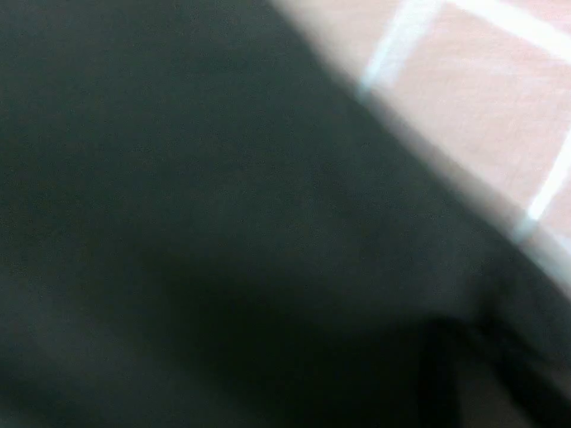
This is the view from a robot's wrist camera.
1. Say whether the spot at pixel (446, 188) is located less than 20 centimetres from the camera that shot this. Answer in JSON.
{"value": true}
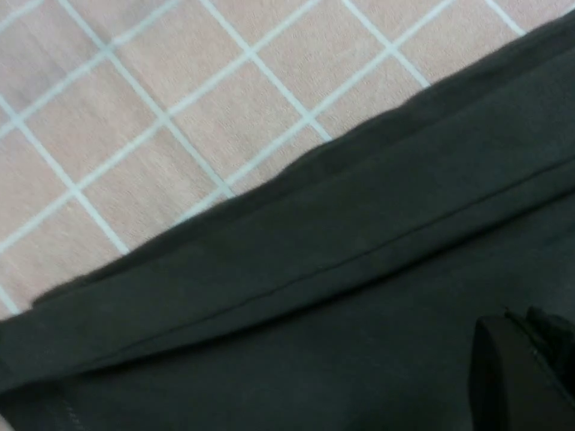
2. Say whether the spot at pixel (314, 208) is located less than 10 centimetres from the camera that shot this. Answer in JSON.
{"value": false}
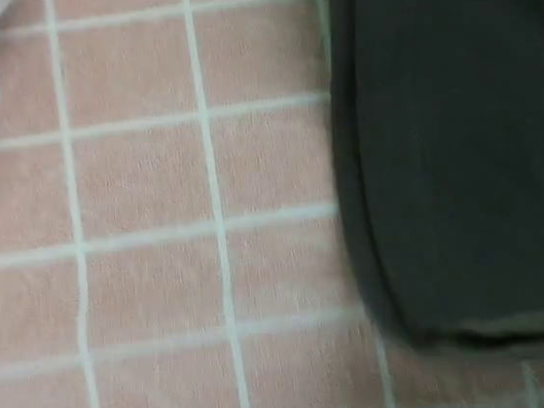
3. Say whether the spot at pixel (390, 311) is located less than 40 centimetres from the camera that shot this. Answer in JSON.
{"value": true}
